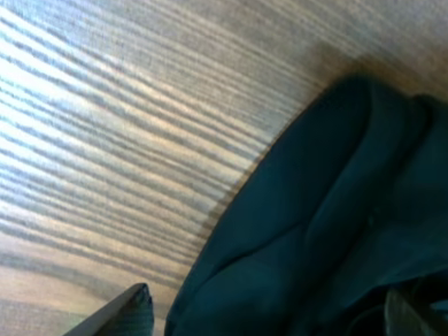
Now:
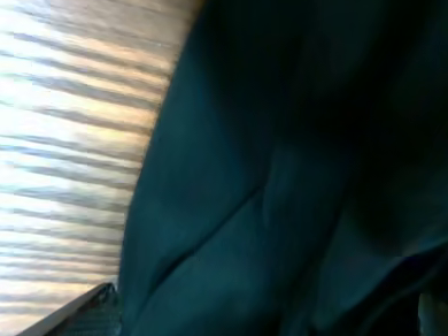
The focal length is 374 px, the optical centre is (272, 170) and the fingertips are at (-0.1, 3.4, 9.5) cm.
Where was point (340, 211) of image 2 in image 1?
[353, 244]
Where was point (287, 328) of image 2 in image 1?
[296, 325]
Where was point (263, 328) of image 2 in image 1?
[277, 324]
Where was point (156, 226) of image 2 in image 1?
[233, 231]
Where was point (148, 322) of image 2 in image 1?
[203, 299]
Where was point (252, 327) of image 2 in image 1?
[268, 322]
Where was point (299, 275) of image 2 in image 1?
[311, 288]
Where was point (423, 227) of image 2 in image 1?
[398, 263]
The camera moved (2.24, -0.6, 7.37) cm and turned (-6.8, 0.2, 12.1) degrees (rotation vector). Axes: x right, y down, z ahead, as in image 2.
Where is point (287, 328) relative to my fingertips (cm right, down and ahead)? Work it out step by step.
In image 1: (296, 325)
Lens distortion: small
Without the rotation = (296, 325) rotated by (6.8, -0.2, -12.1) degrees = (320, 268)
Disparity in y = 268 − 328 = -60 px
Pixels from centre = 268 − 170 = 98 px
Depth = (focal length × move down − pixels from centre × move ahead) / disparity = (374 × (-0.6) − 98 × 7.37) / (-60) = (-224.4 − 722.26) / (-60) = -946.66 / (-60) = 15.8 cm
Right of the camera = (x − centre x) × depth / focal length = (287 − 272) × 15.8 / 374 = 0.6 cm
Down from the camera = (y − centre y) × depth / focal length = (328 − 170) × 15.8 / 374 = 6.7 cm
From the fingertips = (right, down, depth) − fingertips = (0.6, 6.7, 15.8) − (-0.1, 3.4, 9.5) = (0.7, 3.3, 6.3) cm
Would closing now pinch that exact spot? no
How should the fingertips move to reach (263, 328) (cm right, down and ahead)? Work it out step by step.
In image 1: (277, 324)
Lens distortion: small
Without the rotation = (277, 324) rotated by (6.8, -0.2, -12.1) degrees = (302, 270)
Disparity in y = 270 − 328 = -58 px
Pixels from centre = 270 − 170 = 100 px
Depth = (focal length × move down − pixels from centre × move ahead) / disparity = (374 × (-0.6) − 100 × 7.37) / (-58) = (-224.4 − 737) / (-58) = -961.4 / (-58) = 16.6 cm
Right of the camera = (x − centre x) × depth / focal length = (263 − 272) × 16.6 / 374 = -0.4 cm
Down from the camera = (y − centre y) × depth / focal length = (328 − 170) × 16.6 / 374 = 7.0 cm
From the fingertips = (right, down, depth) − fingertips = (-0.4, 7.0, 16.6) − (-0.1, 3.4, 9.5) = (-0.3, 3.6, 7.1) cm
Would closing now pinch that exact spot? no
